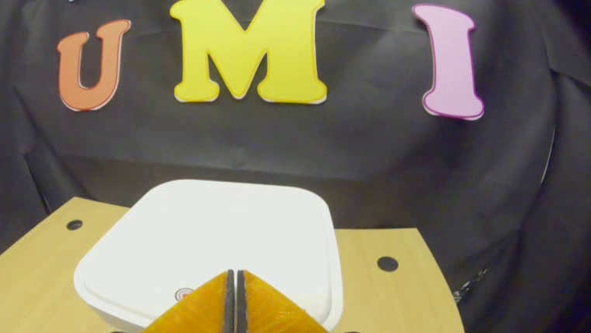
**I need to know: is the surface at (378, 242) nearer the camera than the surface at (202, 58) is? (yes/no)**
No.

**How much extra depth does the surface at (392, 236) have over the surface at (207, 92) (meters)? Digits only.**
0.122

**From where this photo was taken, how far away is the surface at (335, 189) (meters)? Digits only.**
0.575

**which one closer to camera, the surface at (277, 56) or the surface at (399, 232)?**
surface at (277, 56)

